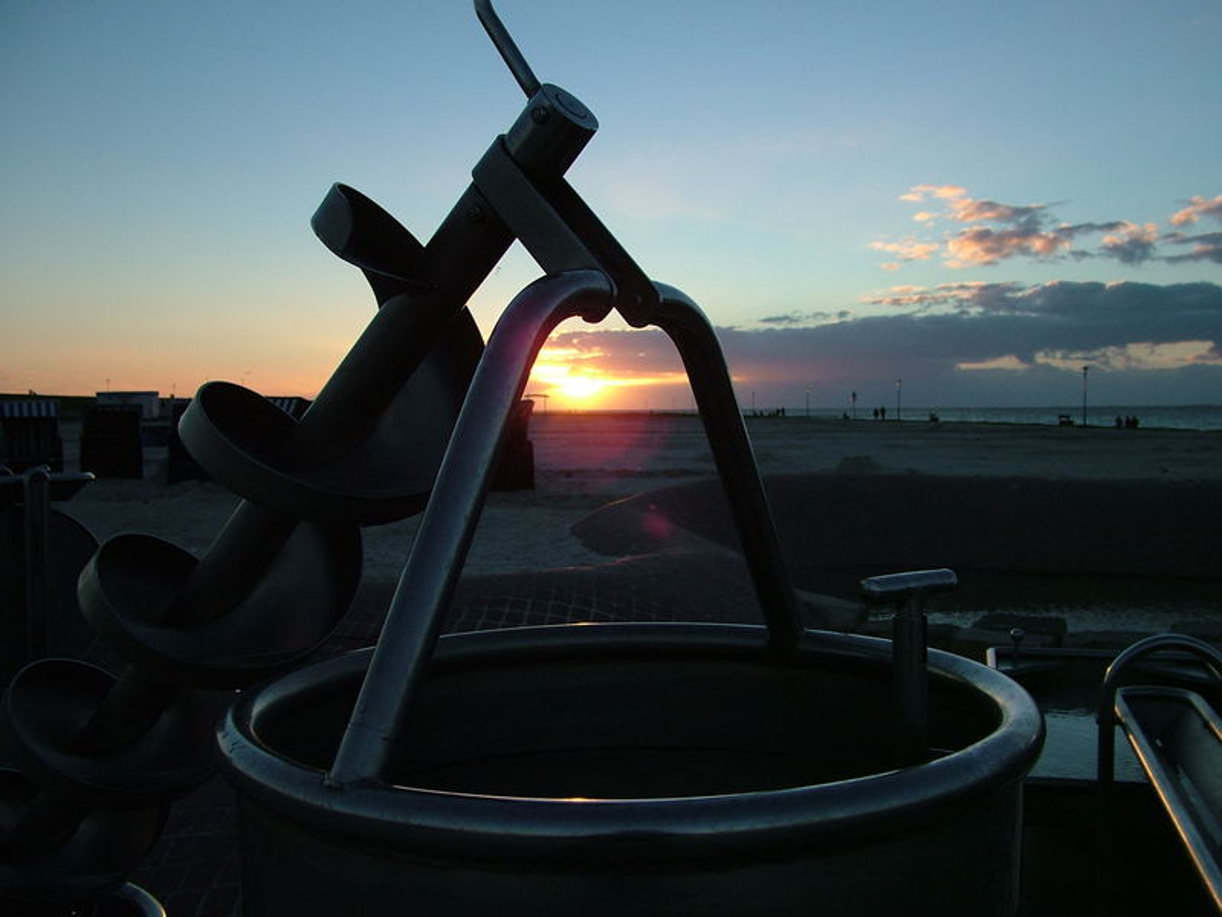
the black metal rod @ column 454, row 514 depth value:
1.29 m
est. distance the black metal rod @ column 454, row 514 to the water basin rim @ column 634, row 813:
0.31 m
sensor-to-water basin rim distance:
1.20 m
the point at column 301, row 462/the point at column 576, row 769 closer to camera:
The point at column 301, row 462
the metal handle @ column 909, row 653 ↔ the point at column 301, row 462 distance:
0.73 m
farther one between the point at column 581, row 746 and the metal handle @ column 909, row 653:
The point at column 581, row 746
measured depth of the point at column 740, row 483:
1.74 m
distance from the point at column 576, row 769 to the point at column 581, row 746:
0.04 m
